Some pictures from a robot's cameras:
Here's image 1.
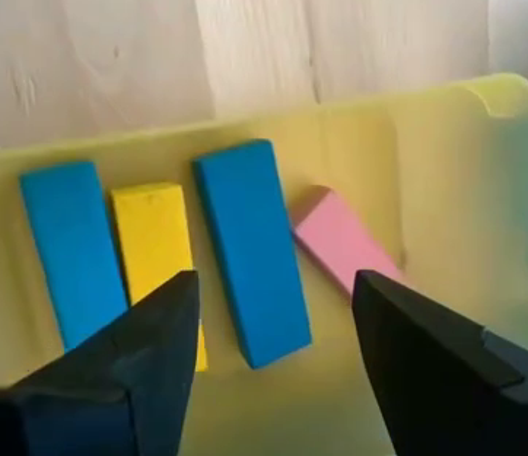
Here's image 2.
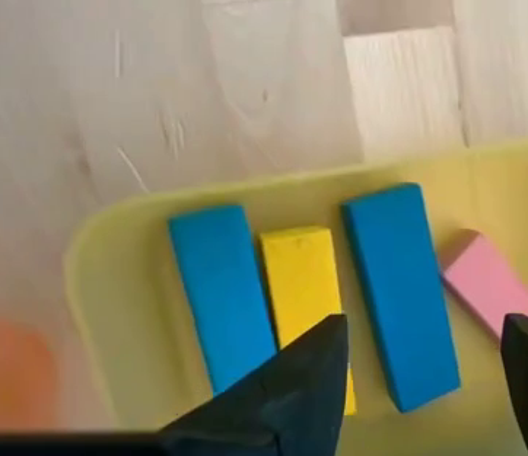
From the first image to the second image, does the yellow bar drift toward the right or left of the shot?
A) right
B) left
A) right
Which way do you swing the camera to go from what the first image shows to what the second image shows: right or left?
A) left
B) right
A) left
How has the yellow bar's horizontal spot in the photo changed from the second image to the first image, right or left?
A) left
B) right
A) left
